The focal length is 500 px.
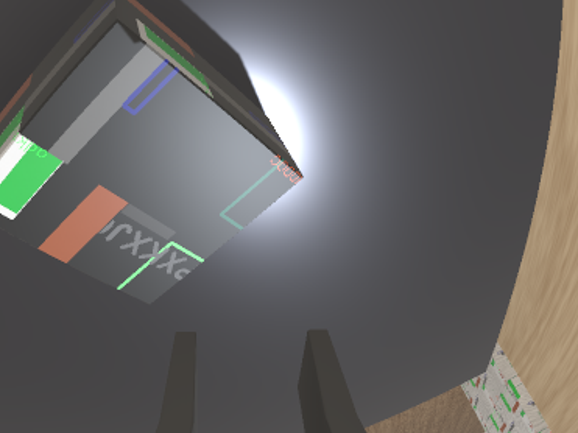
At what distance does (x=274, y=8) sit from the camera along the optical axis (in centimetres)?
20.6

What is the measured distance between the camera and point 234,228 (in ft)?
0.694

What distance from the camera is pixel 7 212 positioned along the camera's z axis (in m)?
0.168

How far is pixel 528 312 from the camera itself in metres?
0.527

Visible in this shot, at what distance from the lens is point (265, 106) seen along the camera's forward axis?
23.8cm

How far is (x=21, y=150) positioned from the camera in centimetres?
15.4

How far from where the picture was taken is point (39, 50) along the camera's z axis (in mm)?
181

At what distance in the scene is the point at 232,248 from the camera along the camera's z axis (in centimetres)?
29.5

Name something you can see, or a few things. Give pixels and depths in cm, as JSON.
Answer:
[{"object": "box", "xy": [128, 153], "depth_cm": 17.0}]
